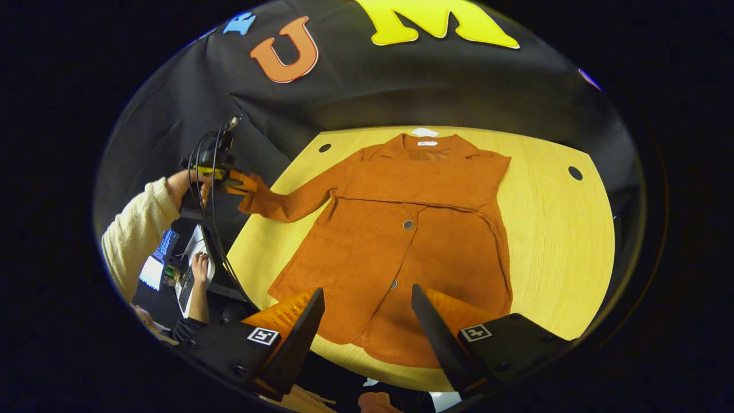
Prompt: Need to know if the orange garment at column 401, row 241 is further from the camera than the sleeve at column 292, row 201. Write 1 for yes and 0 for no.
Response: 0

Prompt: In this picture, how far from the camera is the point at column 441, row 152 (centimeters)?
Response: approximately 43.5 centimeters

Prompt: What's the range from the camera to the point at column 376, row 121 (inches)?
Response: approximately 23.8 inches

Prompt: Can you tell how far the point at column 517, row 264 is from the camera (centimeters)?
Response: approximately 22.3 centimeters

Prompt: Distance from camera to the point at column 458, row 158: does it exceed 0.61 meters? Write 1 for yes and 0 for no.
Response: 0

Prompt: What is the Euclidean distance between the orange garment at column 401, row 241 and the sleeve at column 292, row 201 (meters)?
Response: approximately 0.367 meters

